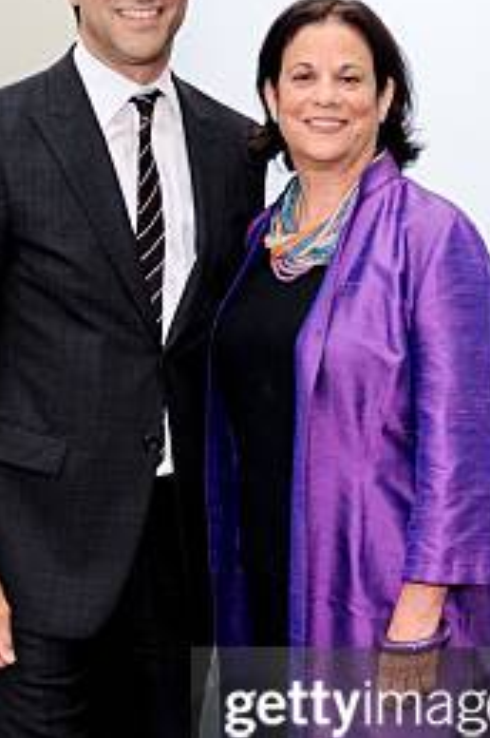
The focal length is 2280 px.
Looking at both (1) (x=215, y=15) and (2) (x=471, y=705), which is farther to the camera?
(1) (x=215, y=15)

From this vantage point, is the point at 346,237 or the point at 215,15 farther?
the point at 215,15

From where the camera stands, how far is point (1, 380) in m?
2.99

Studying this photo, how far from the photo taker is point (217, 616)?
3146 millimetres

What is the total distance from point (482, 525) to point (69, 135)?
2.40ft

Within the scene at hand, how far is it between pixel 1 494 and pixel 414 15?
4154 millimetres

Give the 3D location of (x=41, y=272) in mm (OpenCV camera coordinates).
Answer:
(-261, -124, 2944)

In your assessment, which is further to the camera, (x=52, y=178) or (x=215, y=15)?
(x=215, y=15)

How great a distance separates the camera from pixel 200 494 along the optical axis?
3.10 m

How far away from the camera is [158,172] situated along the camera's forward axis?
3.06 m

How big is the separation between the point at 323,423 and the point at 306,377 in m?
0.06

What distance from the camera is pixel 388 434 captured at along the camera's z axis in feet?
9.55

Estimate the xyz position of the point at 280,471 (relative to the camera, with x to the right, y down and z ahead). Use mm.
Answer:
(47, 134, 2990)

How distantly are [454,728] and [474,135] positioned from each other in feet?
13.6

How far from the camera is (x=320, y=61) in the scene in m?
2.95

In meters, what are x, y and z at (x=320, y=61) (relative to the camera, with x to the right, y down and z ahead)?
(0.10, -0.40, 2.95)

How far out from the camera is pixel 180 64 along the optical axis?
694 cm

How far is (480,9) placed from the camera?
6880 mm

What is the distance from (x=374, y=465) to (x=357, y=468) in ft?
0.07

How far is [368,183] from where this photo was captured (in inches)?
117

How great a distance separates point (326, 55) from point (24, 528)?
727 mm
